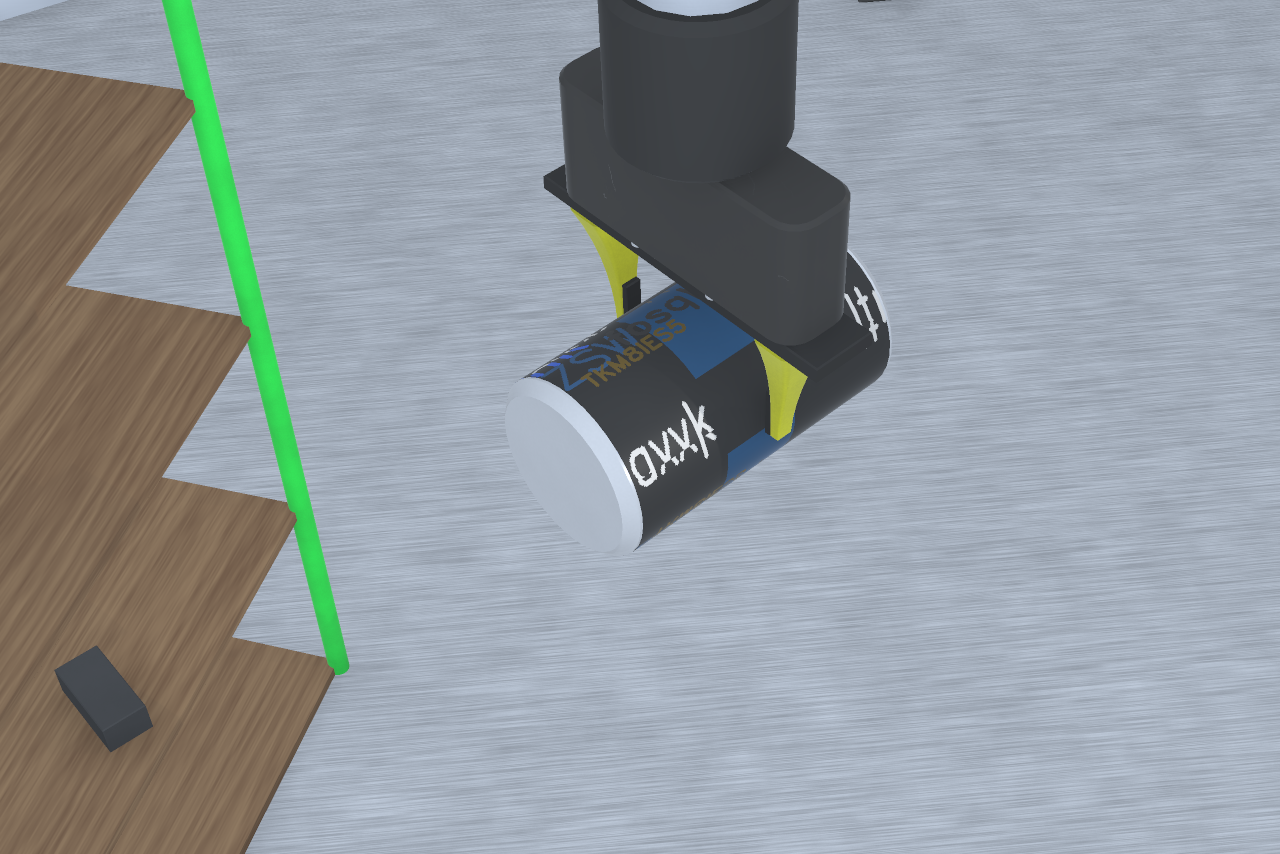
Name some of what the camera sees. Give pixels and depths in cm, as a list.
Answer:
- can (665,413): 61.6 cm

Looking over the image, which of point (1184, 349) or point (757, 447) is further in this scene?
point (1184, 349)

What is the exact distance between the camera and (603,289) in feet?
6.558

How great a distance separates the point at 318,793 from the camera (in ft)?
5.195

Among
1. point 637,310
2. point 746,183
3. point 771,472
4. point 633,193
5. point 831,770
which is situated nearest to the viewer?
point 746,183

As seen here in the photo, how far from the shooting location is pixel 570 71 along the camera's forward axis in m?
0.607

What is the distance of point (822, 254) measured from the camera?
566mm

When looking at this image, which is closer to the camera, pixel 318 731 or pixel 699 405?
pixel 699 405

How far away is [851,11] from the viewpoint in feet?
7.642

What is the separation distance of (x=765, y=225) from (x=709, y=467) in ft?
0.327

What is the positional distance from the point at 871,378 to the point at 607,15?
185 millimetres

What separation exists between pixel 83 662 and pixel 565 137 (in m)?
0.897

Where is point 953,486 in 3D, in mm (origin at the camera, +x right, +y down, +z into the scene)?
(283, 54, 1788)

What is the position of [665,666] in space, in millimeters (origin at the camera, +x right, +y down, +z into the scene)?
(21, 201, 1658)

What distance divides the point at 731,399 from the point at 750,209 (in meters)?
0.085

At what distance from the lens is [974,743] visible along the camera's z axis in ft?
5.216

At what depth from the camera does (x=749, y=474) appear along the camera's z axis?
1.810m

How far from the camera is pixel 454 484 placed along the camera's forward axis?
1.817 meters
